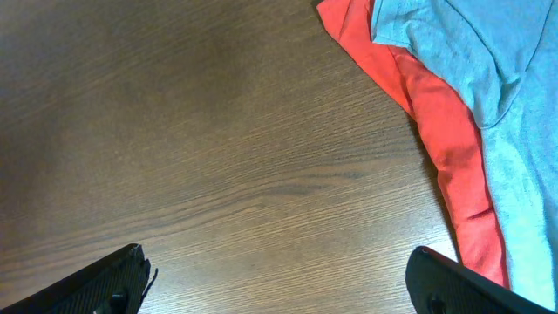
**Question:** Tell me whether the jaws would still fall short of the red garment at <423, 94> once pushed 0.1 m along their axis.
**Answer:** yes

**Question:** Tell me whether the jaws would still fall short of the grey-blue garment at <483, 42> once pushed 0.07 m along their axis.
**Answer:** yes

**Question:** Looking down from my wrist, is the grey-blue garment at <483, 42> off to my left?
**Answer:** no

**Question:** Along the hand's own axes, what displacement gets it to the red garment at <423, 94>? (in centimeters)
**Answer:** 11.6 cm to the right; 2.2 cm up; 15.4 cm forward

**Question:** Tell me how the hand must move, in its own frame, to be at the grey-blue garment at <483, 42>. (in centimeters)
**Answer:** 15.2 cm to the right; 6.2 cm up; 15.3 cm forward

